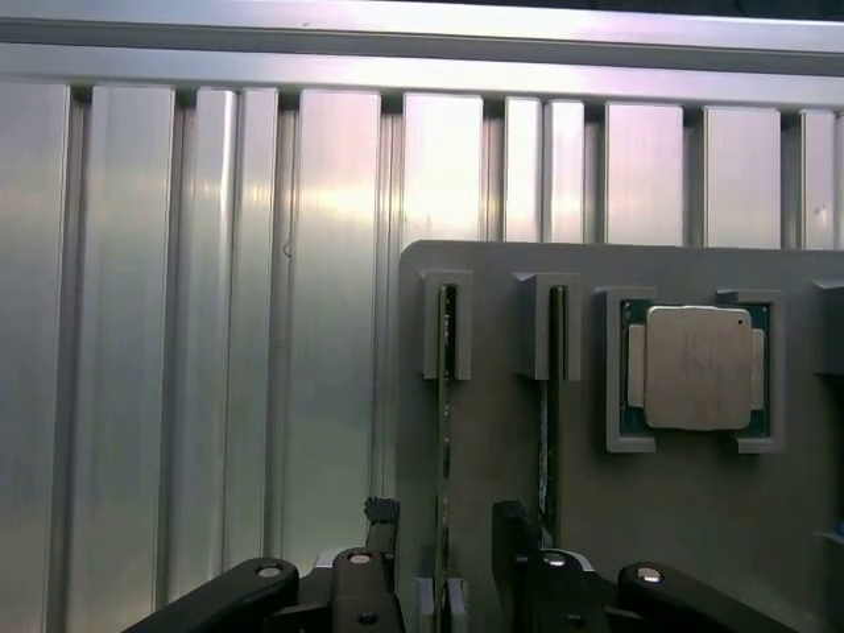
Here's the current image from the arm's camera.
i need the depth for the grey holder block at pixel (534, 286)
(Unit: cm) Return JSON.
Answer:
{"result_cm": 17.2}
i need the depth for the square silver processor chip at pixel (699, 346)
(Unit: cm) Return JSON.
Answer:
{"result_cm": 18.0}
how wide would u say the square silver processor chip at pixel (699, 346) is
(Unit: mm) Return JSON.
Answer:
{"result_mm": 38}
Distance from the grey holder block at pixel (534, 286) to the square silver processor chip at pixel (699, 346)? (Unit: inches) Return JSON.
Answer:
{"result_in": 2.5}
